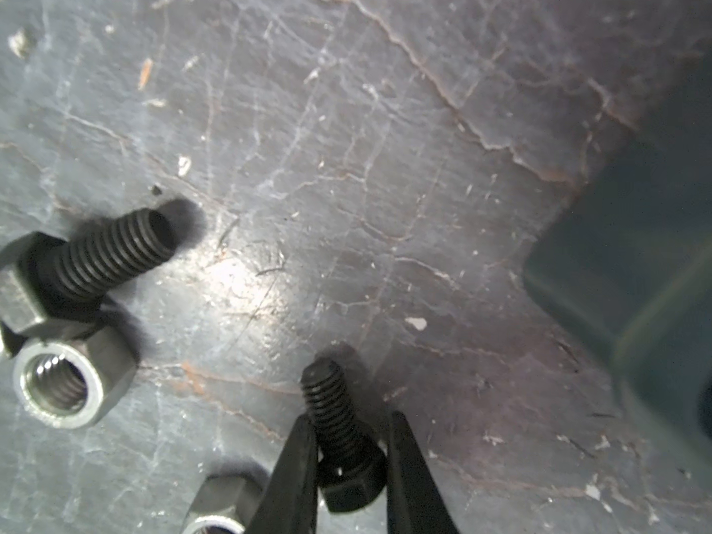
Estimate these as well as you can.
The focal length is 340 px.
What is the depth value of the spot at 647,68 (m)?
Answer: The spot at 647,68 lies at roughly 0.074 m from the camera.
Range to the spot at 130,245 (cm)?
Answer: In this image, the depth of the spot at 130,245 is roughly 7.7 cm.
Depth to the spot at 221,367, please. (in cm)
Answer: The spot at 221,367 appears at a camera distance of 9.8 cm.
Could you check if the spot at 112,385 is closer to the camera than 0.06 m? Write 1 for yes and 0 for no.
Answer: 0
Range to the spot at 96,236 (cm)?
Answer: The spot at 96,236 lies at roughly 7.7 cm from the camera.
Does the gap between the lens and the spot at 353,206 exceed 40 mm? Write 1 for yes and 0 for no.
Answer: 1
